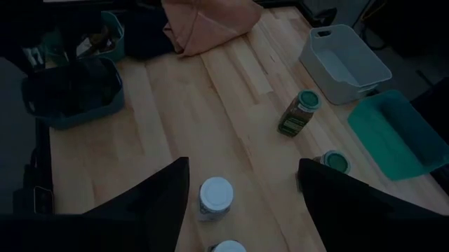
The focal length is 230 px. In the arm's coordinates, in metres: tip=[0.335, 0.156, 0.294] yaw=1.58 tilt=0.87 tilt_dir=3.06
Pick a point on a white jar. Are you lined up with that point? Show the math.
White jar: at (215, 196)
Spot straight below the gripper: (211, 227)
Gap right in the image ≈ -0.002 m
Gap up in the image ≈ 0.029 m
Image right, in the arm's axes = (cos(yaw), sin(yaw)) = (cos(1.58), sin(1.58)) = (-0.009, 1.000)
Image up, in the arm's axes = (-sin(yaw), cos(yaw)) = (-1.000, -0.009)
Move = gap right × image right + gap up × image up = -0.002 × (-0.009, 1.000) + 0.029 × (-1.000, -0.009) = (-0.029, -0.002) m
New position = tip + move = (0.335, 0.156) + (-0.029, -0.002) = (0.306, 0.154) m
Length of the move = √((-0.029)² + (-0.002)²) = 0.029 m
Lined up (within 0.02 m)? 0.029 ≥ 0.02, so no
